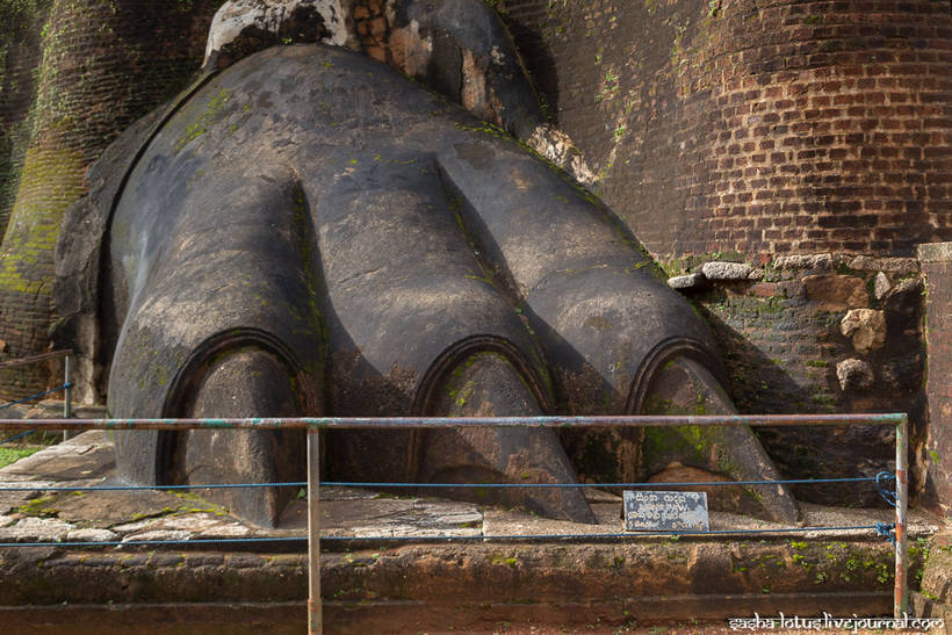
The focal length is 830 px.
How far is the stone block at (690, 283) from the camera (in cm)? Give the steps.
Edges: (670, 285), (706, 279)
Physical size ≈ 27.0 cm
Apparent size = √((706 - 670)² + (285 - 279)²) = 36 px
Distance = focal length × physical size / apparent size = 830 × 27.0 / 36 = 622.5 cm
